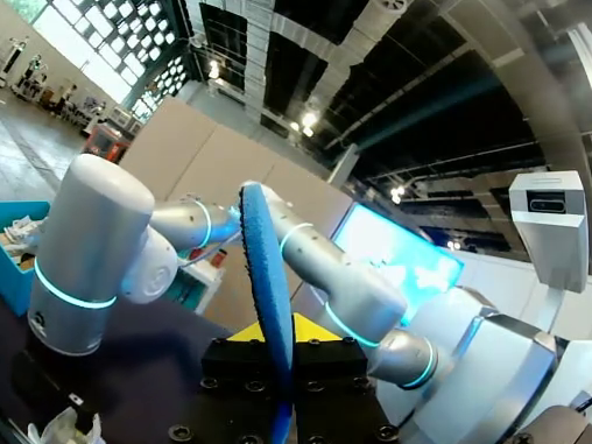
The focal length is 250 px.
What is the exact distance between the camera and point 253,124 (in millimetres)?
7857

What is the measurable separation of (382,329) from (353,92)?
5882 mm

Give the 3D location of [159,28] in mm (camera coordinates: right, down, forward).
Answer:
(-4078, -5876, 4841)

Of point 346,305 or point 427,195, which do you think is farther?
point 427,195

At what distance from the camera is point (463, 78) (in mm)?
3000

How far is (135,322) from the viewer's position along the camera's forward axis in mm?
648

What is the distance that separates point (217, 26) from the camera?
4.795 m

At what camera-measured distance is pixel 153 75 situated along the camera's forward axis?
5.844 meters

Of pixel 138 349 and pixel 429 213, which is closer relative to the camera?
pixel 138 349

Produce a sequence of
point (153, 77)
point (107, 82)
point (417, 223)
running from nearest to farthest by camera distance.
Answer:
point (107, 82) → point (153, 77) → point (417, 223)

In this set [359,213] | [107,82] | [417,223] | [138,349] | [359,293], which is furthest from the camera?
[417,223]

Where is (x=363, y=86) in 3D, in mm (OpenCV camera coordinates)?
(1524, -3017, 4790)

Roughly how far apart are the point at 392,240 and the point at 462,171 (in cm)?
483.4

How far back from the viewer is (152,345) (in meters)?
0.608

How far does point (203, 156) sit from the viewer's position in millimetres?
2301

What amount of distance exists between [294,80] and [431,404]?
688.0 centimetres

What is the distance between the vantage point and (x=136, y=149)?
2.232 meters

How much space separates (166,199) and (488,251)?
326.43 inches

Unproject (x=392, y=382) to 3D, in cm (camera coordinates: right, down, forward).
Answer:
(20.4, 33.5, 40.6)

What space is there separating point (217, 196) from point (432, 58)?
4.156 meters

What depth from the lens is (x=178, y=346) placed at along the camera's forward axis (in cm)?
70.2

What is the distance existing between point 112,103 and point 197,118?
5577mm

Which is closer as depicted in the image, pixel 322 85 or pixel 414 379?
pixel 414 379
